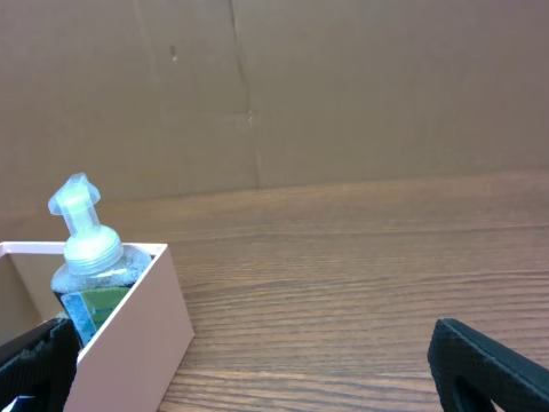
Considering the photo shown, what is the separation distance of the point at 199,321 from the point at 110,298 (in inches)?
4.48

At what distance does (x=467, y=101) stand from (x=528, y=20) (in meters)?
0.116

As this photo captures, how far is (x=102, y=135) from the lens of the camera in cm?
61.9

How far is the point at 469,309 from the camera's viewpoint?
0.349 m

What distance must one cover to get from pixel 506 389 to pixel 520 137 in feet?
1.996

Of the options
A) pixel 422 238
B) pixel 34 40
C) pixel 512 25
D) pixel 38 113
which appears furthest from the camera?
pixel 38 113

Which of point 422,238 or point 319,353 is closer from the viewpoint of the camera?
point 319,353

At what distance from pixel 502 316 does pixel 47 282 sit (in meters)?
0.429

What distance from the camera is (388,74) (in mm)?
543

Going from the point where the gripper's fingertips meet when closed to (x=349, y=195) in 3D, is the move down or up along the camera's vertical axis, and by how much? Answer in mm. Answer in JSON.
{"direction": "up", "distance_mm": 51}

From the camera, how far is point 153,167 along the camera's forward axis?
0.640 metres

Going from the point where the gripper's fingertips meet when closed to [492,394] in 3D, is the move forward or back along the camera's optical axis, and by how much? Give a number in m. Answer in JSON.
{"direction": "back", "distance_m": 0.020}

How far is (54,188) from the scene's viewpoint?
0.675m

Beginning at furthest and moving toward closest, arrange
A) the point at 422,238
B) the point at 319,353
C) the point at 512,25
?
the point at 512,25 > the point at 422,238 > the point at 319,353

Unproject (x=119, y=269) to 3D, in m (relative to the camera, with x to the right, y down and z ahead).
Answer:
(-0.122, 0.050, 0.284)

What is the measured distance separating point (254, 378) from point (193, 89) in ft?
1.422

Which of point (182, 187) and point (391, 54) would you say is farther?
point (182, 187)

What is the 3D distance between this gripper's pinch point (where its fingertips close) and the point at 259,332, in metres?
0.268

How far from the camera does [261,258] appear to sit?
45.8 cm

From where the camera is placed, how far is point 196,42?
0.540 metres

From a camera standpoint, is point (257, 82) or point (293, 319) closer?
point (293, 319)

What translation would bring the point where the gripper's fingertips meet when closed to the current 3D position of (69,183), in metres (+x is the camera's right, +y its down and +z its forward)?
(-0.151, -0.052, 0.179)

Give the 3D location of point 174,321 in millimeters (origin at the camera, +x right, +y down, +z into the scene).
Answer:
(-87, 100, 317)

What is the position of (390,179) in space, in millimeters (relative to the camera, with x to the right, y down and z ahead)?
(187, -44, 616)

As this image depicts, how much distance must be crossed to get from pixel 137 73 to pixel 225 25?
158 mm

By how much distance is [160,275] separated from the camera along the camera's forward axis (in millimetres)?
296

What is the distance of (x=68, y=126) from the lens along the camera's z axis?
2.019 feet
